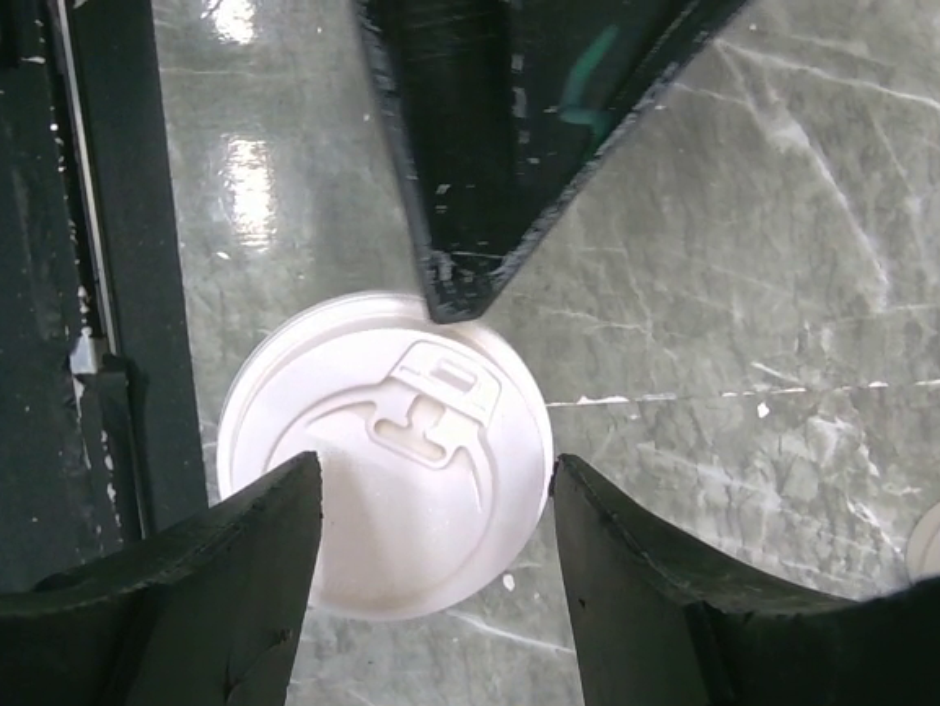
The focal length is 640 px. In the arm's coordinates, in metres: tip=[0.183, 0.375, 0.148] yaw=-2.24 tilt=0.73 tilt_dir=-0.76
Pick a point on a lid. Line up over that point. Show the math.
Lid: at (422, 416)
Spot straight below the gripper: (434, 459)
Gap right in the picture ≈ -0.003 m
Gap up in the picture ≈ 0.010 m
Picture right, in the arm's axes = (cos(yaw), sin(yaw)) = (cos(-2.24), sin(-2.24)) = (-0.620, -0.784)
Picture up, in the arm's axes = (-sin(yaw), cos(yaw)) = (0.784, -0.620)
Move = gap right × picture right + gap up × picture up = -0.003 × (-0.620, -0.784) + 0.010 × (0.784, -0.620) = (0.010, -0.004) m
Goal = tip + move = (0.183, 0.375) + (0.010, -0.004) = (0.193, 0.371) m
Length of the move = √(0.010² + (-0.004)²) = 0.011 m
Lined up before the move (within 0.02 m)? 0.011 < 0.02, so yes
